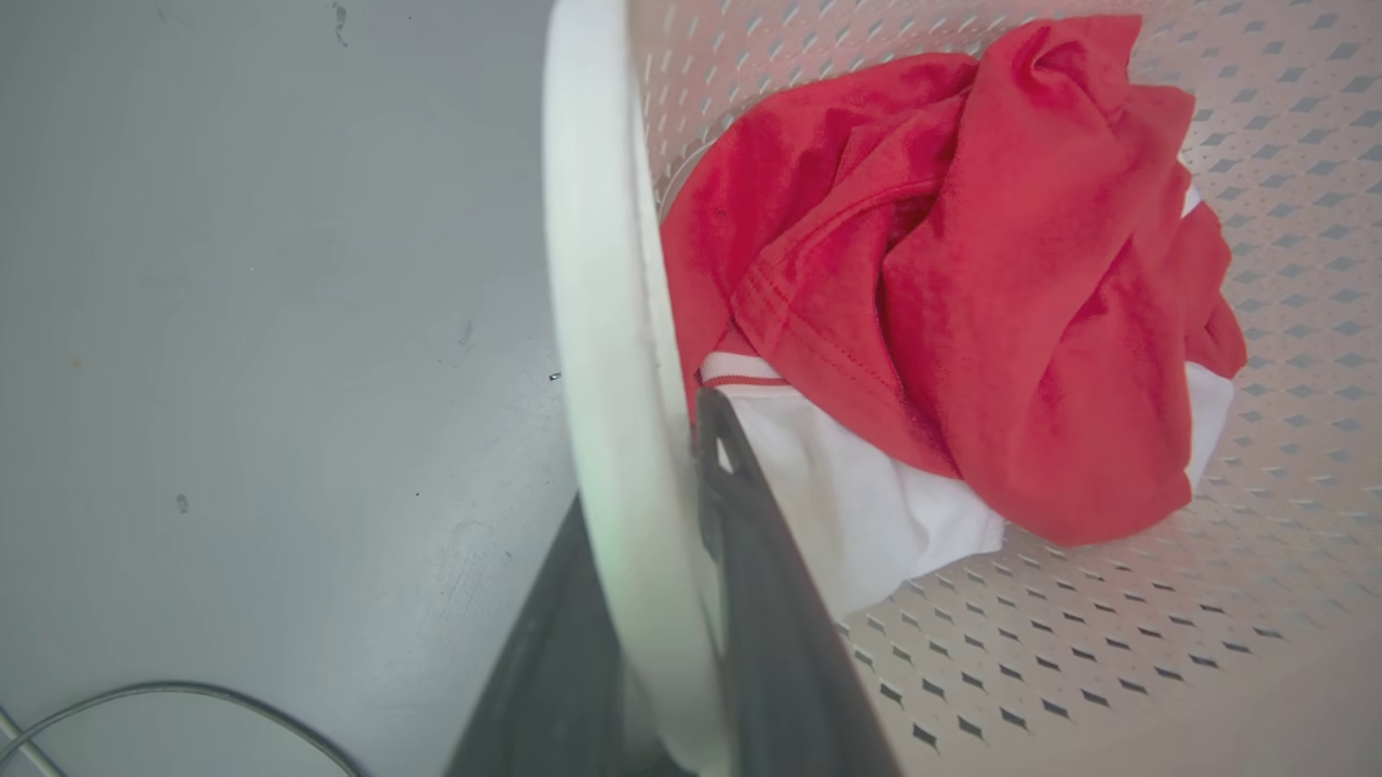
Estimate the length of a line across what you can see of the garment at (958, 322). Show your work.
Actual span ≈ 16.5 cm
Edges: (896, 62), (1005, 517)
Span in the image = √((1005 - 896)² + (517 - 62)²) = 468 px
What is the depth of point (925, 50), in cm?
19.6
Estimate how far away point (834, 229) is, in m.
0.174
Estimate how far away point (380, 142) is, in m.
0.207
